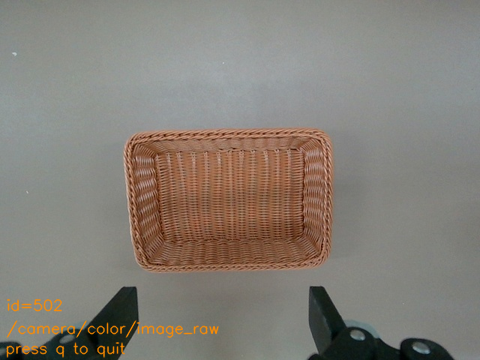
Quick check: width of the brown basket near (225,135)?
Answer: roughly 241 mm
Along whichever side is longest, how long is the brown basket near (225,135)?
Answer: roughly 339 mm
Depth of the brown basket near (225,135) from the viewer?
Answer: roughly 469 mm
